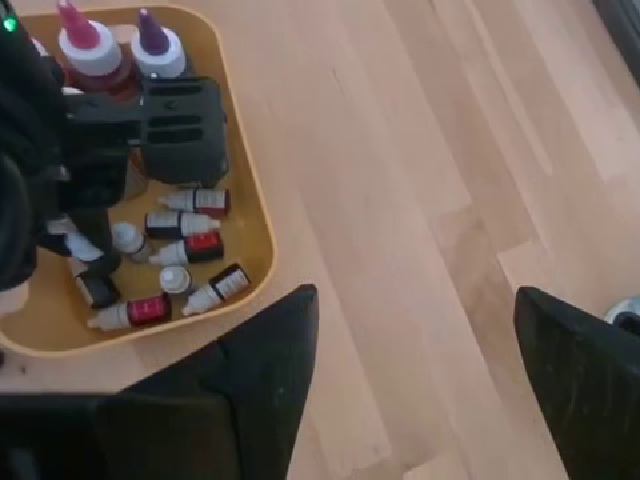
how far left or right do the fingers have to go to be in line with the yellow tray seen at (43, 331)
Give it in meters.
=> Left by 0.199 m.
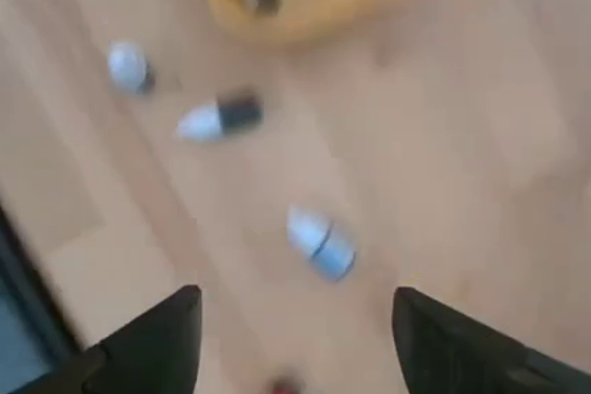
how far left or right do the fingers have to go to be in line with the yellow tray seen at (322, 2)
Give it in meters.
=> Right by 0.022 m.
